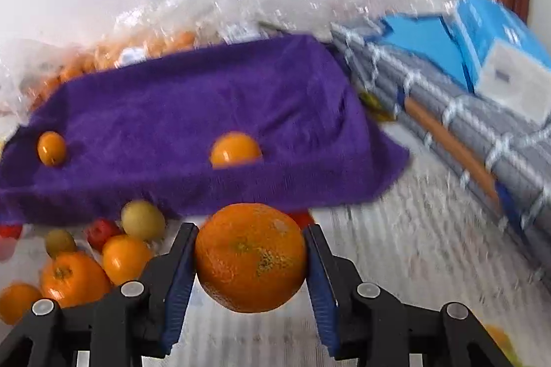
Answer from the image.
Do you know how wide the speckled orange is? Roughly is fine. around 4 centimetres
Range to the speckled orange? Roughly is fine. around 10 centimetres
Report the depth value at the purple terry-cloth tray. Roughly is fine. around 29 centimetres
